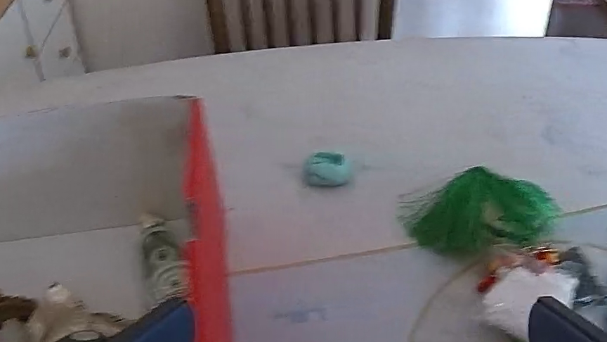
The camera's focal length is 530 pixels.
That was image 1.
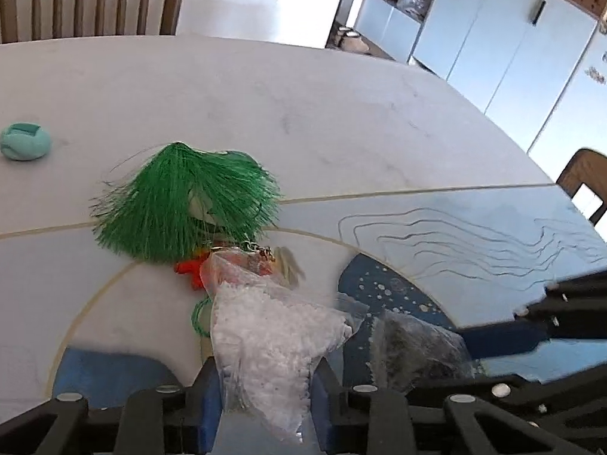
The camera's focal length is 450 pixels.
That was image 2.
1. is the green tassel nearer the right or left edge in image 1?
Right
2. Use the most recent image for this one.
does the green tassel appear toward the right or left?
Left
